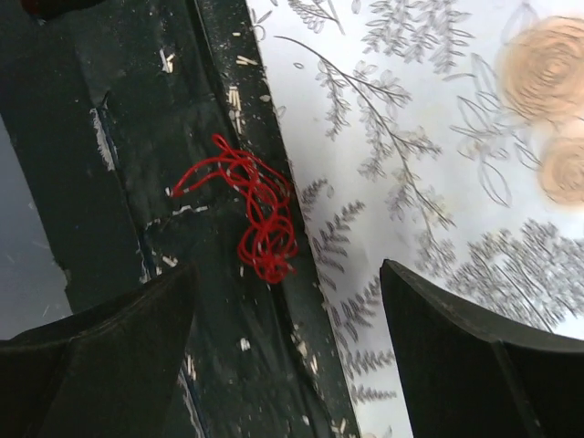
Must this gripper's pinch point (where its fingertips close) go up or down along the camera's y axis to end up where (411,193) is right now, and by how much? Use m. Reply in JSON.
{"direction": "up", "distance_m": 0.032}

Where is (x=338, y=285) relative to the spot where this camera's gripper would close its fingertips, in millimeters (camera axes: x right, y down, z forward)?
(23, 11, 22)

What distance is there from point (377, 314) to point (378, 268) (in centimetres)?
2.2

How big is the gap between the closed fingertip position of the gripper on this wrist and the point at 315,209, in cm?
3.4

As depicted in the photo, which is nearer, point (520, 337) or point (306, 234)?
point (520, 337)

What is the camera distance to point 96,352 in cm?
7.2

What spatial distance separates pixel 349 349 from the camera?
6.91 inches

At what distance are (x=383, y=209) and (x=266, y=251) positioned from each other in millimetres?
61

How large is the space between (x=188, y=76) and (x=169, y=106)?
18mm

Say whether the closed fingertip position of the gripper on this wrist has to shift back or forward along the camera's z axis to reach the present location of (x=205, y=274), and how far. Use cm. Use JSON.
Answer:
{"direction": "forward", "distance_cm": 3.9}

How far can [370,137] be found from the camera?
0.518 ft

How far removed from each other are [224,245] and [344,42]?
0.111 metres

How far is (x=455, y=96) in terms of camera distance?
14.9 cm

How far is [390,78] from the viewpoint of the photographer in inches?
6.01

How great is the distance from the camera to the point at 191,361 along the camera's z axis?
0.645ft

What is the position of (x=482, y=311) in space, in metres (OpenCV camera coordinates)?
(0.049, 0.023, 0.092)

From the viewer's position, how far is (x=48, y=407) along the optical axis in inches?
2.41

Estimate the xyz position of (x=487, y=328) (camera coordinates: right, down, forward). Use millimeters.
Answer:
(43, 23, 79)

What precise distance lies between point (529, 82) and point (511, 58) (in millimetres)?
12

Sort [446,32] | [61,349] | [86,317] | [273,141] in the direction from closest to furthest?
[61,349]
[86,317]
[446,32]
[273,141]

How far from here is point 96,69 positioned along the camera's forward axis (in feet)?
0.590

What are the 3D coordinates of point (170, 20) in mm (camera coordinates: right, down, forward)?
(-60, -99, 173)

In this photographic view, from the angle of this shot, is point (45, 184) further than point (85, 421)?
Yes

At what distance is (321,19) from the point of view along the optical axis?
154 mm

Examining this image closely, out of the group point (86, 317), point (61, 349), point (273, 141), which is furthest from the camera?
point (273, 141)

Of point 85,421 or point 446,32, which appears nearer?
point 85,421

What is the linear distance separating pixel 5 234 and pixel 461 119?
24.8cm
